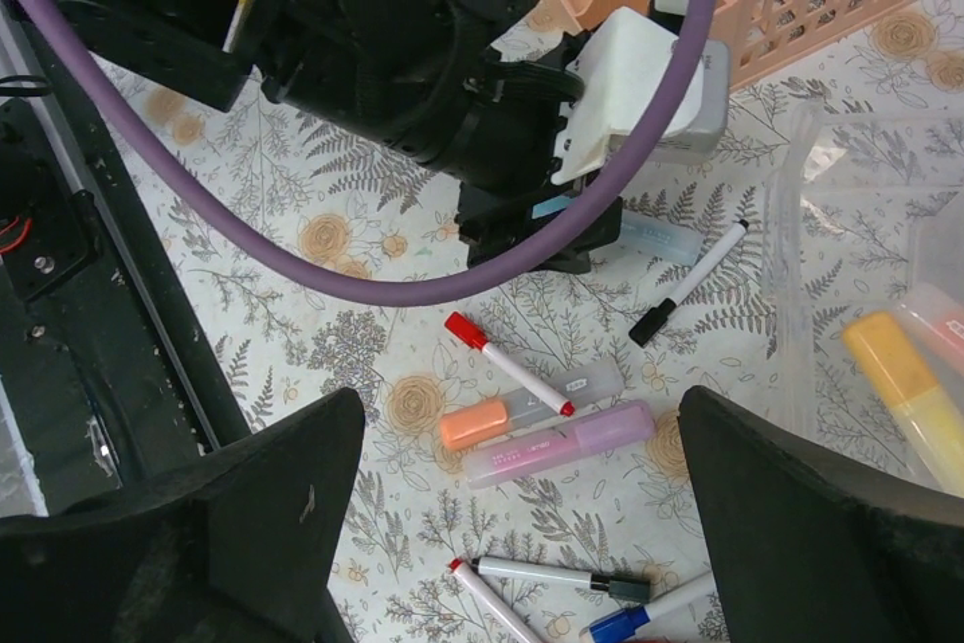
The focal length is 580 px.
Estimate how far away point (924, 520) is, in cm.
6.3
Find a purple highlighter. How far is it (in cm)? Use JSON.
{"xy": [619, 426], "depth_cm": 34.0}
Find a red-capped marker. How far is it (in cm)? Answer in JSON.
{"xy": [461, 325], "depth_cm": 37.9}
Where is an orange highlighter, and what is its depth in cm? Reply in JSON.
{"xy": [963, 466], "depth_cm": 23.9}
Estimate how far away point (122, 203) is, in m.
0.481
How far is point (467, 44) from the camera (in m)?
0.196
